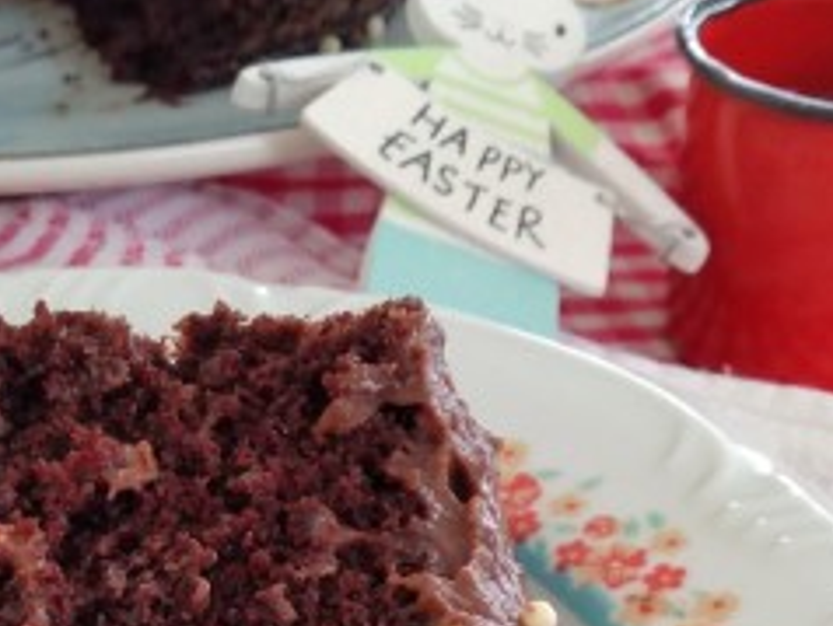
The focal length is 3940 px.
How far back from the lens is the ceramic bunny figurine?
627 millimetres
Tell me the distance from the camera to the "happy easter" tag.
619 millimetres
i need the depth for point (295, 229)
659 millimetres
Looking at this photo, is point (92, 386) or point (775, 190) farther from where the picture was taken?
point (775, 190)
